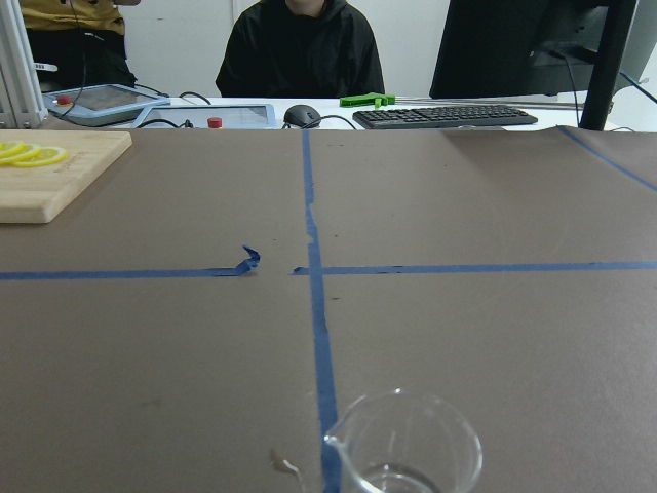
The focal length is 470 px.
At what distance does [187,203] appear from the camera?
0.475m

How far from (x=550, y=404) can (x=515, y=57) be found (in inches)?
26.90

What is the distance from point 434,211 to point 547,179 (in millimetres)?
183

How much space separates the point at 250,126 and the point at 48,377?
797mm

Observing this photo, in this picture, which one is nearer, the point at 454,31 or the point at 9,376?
the point at 9,376

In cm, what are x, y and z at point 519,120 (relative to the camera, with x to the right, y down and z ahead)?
(47.1, -30.7, 117.5)

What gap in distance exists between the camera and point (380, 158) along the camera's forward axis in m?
0.616

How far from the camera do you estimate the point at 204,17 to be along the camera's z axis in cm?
234.1

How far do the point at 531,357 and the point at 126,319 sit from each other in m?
0.261

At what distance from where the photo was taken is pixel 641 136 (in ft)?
2.441

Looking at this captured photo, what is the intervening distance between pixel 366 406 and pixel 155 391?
0.116 meters

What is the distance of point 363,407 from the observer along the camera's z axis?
25.5 cm

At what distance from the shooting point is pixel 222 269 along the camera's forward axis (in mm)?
372

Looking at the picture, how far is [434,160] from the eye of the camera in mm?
614

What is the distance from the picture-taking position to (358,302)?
1.113 feet

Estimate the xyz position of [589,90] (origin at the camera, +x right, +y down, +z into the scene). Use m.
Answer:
(0.440, -0.260, 0.801)

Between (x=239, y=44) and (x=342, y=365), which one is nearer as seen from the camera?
(x=342, y=365)

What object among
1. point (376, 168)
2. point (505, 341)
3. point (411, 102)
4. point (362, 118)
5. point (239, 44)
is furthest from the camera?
point (239, 44)

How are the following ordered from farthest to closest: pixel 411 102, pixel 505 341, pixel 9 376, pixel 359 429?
pixel 411 102 > pixel 505 341 > pixel 9 376 > pixel 359 429

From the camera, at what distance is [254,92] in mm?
1627

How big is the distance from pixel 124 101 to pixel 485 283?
3.489 feet

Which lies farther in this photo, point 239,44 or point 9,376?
point 239,44

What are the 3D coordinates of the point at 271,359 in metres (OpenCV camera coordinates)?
(-0.035, 0.069, 0.285)
